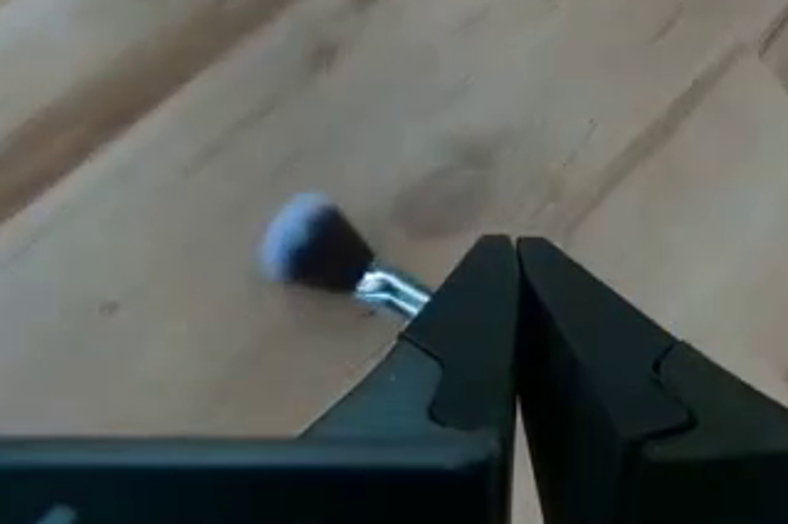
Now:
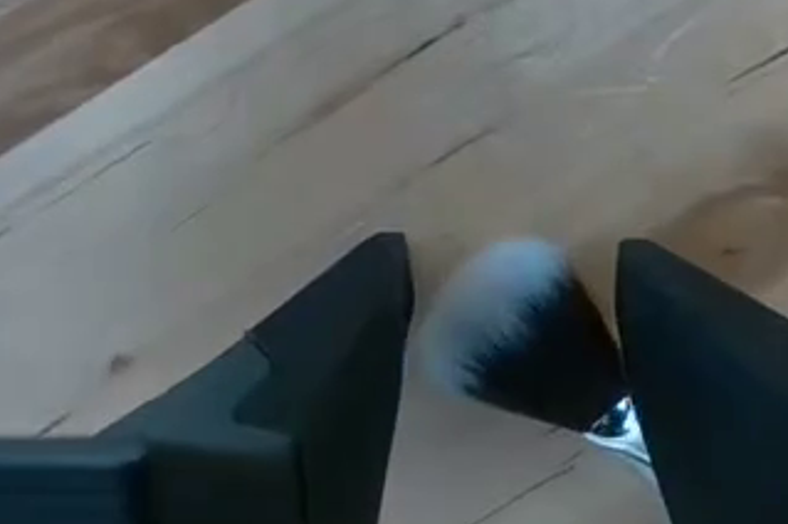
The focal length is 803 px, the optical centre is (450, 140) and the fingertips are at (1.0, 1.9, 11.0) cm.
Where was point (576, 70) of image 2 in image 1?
[341, 117]
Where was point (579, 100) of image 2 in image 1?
[345, 132]
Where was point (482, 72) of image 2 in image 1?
[288, 124]
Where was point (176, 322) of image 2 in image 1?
[139, 279]
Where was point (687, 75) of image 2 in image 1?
[403, 112]
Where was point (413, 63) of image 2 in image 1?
[250, 123]
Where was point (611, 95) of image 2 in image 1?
[360, 126]
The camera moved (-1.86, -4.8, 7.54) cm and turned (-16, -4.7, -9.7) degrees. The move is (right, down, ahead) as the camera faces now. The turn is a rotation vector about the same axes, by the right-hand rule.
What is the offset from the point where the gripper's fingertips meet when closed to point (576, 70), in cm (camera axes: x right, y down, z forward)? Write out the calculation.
Match in image 1: (341, 117)
Lens distortion: small
Without the rotation = (341, 117) rotated by (16, 4.7, 9.7) degrees = (429, -127)
Disparity in y = -127 - 70 = -197 px
Pixels from centre = -127 - 140 = -267 px
Depth = (focal length * move down - pixels from centre * move ahead) / disparity = (803 * (-4.8) - (-267) * 7.54) / (-197) = (-3854.4 - (-2013.18)) / (-197) = -1841.22 / (-197) = 9.3 cm
Right of the camera = (x - centre x) * depth / focal length = (576 - 450) * 9.3 / 803 = 1.5 cm
Down from the camera = (y - centre y) * depth / focal length = (70 - 140) * 9.3 / 803 = -0.8 cm
From the fingertips = (right, down, depth) - fingertips = (1.5, -0.8, 9.3) - (1.0, 1.9, 11.0) = (0.5, -2.7, -1.7) cm
Is that point where the fingertips would close? no
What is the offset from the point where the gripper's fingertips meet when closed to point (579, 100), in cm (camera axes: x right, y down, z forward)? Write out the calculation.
Match in image 1: (345, 132)
Lens distortion: small
Without the rotation = (345, 132) rotated by (16, 4.7, 9.7) degrees = (431, -110)
Disparity in y = -110 - 100 = -210 px
Pixels from centre = -110 - 140 = -250 px
Depth = (focal length * move down - pixels from centre * move ahead) / disparity = (803 * (-4.8) - (-250) * 7.54) / (-210) = (-3854.4 - (-1885)) / (-210) = -1969.4 / (-210) = 9.4 cm
Right of the camera = (x - centre x) * depth / focal length = (579 - 450) * 9.4 / 803 = 1.5 cm
Down from the camera = (y - centre y) * depth / focal length = (100 - 140) * 9.4 / 803 = -0.5 cm
From the fingertips = (right, down, depth) - fingertips = (1.5, -0.5, 9.4) - (1.0, 1.9, 11.0) = (0.5, -2.4, -1.6) cm
Is that point where the fingertips would close? no
